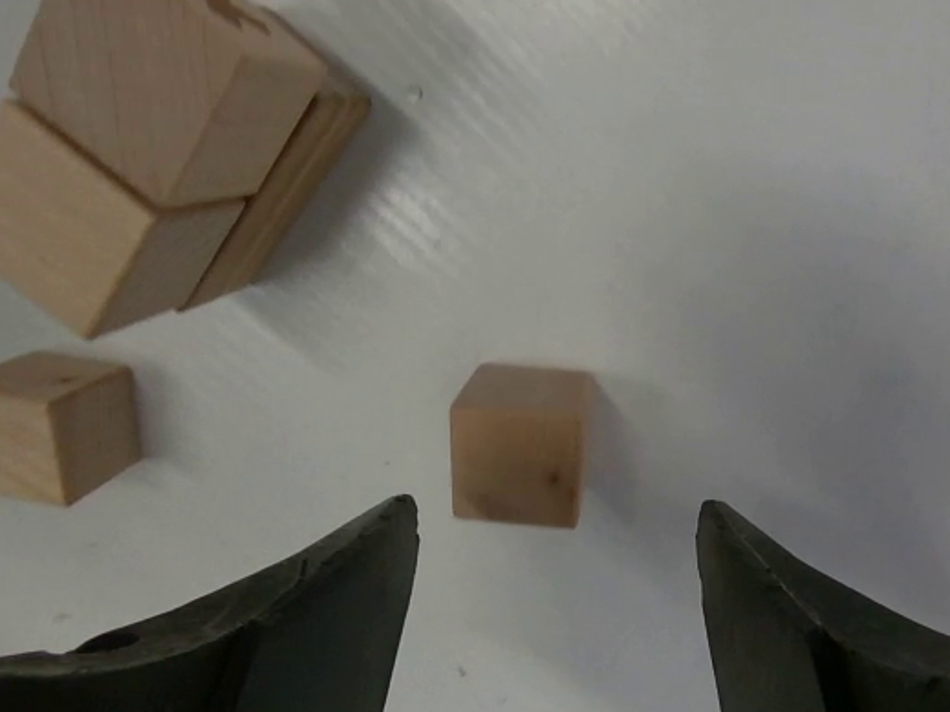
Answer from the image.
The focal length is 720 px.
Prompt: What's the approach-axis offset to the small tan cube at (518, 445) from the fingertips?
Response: 0.018 metres.

